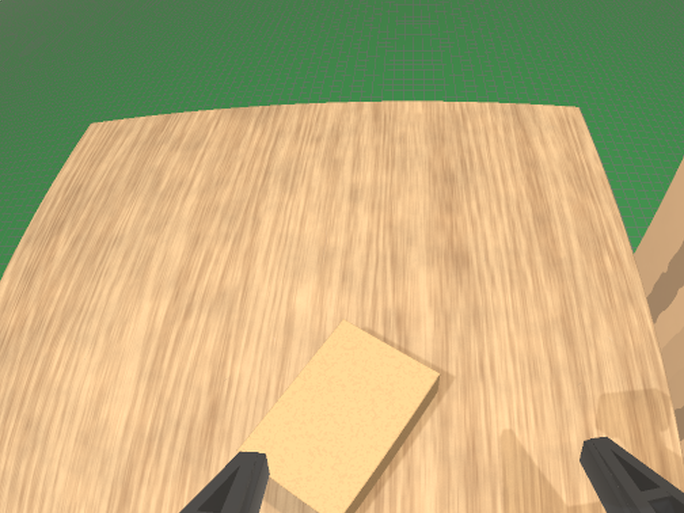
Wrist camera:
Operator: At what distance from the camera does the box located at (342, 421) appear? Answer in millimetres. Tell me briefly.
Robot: Estimated at 345 millimetres.
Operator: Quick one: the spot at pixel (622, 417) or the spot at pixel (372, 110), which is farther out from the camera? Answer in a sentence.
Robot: The spot at pixel (372, 110) is the farther one.
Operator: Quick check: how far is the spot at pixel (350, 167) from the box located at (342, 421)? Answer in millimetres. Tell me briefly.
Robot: About 317 millimetres.
